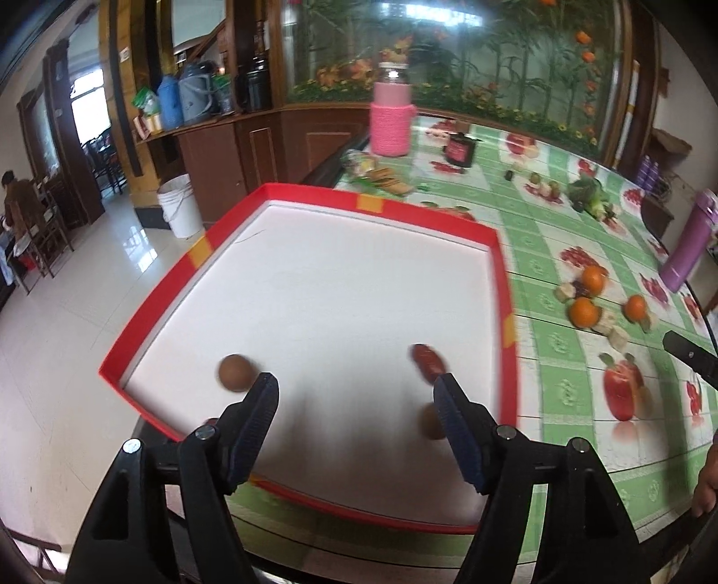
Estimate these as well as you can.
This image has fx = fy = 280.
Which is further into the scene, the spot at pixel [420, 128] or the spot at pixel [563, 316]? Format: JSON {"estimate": "spot at pixel [420, 128]"}
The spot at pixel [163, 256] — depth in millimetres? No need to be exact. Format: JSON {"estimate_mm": 1445}
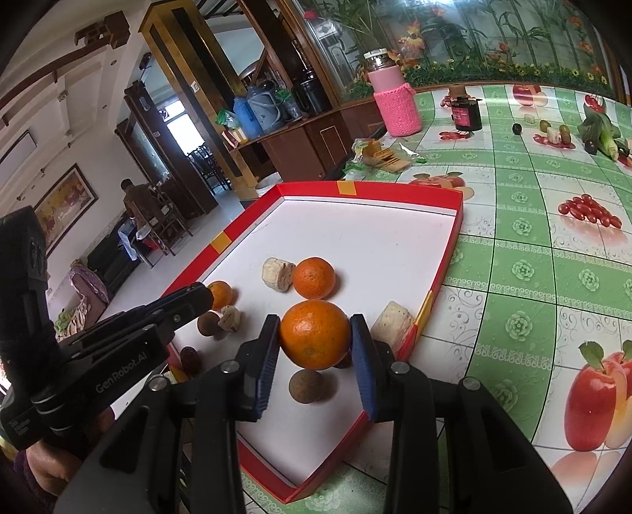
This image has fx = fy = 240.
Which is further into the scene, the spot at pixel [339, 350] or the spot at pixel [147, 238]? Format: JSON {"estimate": "spot at pixel [147, 238]"}
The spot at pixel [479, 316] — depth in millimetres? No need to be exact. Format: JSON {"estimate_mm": 130}
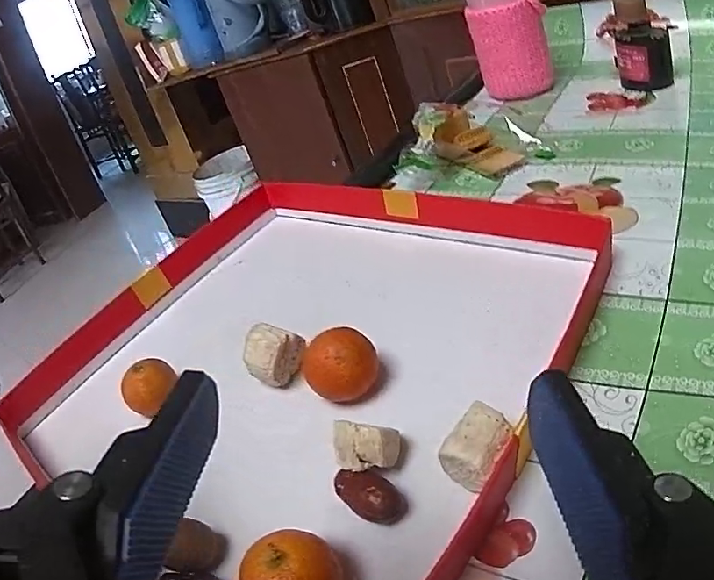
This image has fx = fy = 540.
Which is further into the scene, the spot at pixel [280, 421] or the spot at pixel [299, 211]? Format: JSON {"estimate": "spot at pixel [299, 211]"}
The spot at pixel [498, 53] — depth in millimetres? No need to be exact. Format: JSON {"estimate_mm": 479}
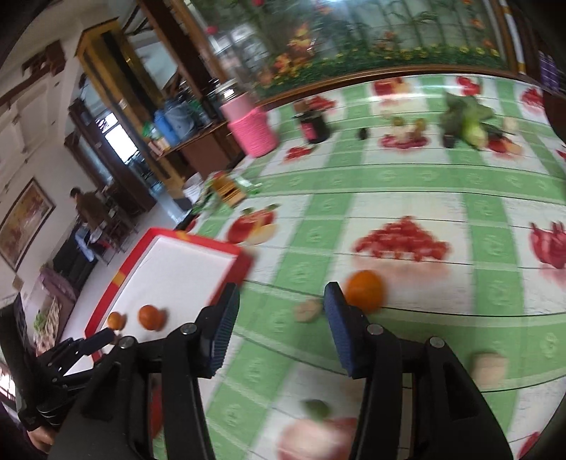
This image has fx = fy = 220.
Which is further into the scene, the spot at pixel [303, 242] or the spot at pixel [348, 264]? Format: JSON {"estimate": "spot at pixel [303, 242]"}
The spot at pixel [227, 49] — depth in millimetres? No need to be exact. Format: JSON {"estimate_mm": 981}
